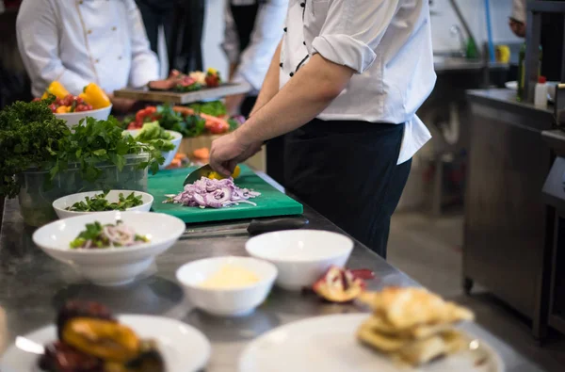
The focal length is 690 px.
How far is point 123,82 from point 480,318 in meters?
2.18

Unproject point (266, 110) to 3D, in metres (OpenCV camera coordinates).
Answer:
(-0.04, -0.19, 1.78)

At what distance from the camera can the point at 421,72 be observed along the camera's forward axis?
6.55 ft

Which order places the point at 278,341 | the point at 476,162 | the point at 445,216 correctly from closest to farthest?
the point at 278,341 < the point at 476,162 < the point at 445,216

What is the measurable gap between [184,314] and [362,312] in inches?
11.5

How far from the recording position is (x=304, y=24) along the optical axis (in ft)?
6.48

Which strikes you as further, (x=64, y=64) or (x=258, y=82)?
(x=258, y=82)

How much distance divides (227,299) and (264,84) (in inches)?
54.4

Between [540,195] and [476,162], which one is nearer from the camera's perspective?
[540,195]

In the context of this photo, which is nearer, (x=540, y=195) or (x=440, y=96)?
(x=540, y=195)

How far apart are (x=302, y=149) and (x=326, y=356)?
1.18 m

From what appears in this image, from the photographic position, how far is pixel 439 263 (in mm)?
4281

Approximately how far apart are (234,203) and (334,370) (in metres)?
0.85

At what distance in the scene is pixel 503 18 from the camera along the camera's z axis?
19.8ft

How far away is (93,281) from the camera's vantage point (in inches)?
49.6

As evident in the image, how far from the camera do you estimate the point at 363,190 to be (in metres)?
2.00

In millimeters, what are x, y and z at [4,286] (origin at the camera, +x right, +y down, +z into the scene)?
(-528, 191, 1315)

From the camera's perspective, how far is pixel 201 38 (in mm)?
4742

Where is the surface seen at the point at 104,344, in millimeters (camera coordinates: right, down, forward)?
(-231, 205, 896)

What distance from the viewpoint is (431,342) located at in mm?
886

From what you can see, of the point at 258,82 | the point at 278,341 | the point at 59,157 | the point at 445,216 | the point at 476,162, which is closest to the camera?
the point at 278,341

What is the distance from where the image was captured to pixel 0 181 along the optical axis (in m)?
1.62

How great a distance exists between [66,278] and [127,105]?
6.68 feet
